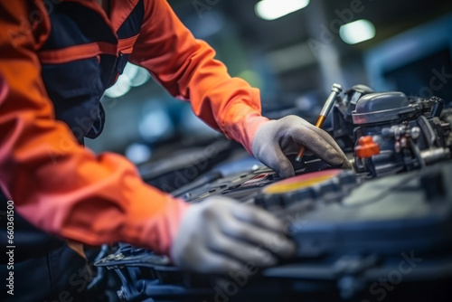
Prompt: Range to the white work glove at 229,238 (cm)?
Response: The camera is 69.0 centimeters from the white work glove at 229,238.

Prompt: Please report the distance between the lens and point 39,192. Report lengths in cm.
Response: About 73.1 centimeters.

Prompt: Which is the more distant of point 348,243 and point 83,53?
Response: That would be point 83,53.

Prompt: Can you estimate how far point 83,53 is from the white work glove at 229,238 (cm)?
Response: Estimated: 44.7 centimeters.

